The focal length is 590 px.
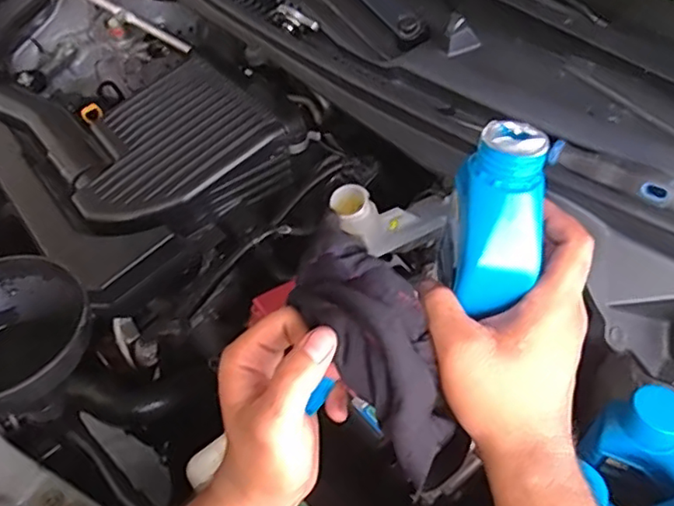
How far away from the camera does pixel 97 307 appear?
2.009ft

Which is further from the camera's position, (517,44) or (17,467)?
(517,44)

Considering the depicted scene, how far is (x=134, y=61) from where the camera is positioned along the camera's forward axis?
1.132 metres

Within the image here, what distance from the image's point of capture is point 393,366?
0.301 metres

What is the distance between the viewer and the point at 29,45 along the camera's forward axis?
46.58 inches

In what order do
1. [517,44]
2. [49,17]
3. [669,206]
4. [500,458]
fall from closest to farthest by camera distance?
[500,458], [669,206], [517,44], [49,17]

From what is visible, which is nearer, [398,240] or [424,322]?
[424,322]

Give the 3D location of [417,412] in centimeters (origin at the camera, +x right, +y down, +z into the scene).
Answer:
(4.0, 8.0, 30.1)

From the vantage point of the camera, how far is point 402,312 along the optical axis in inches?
12.58

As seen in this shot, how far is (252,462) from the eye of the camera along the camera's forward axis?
0.312 meters

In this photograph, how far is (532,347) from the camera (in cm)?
31.6

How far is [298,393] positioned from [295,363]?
0.60 inches

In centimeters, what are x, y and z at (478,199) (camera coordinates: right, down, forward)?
(7.7, -3.0, 32.5)

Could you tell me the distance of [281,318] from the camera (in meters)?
0.342

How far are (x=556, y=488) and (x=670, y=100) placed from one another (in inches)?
14.96

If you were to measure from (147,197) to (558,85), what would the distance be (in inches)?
17.63

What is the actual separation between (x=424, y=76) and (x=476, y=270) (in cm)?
29.0

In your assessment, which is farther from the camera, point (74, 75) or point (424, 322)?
point (74, 75)

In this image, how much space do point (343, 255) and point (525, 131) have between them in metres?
0.121

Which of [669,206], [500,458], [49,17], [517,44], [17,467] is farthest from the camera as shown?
[49,17]

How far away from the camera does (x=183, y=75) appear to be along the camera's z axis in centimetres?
78.2

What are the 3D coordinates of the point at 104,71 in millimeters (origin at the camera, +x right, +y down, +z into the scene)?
(-466, -363, 1144)

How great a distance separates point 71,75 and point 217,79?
621mm
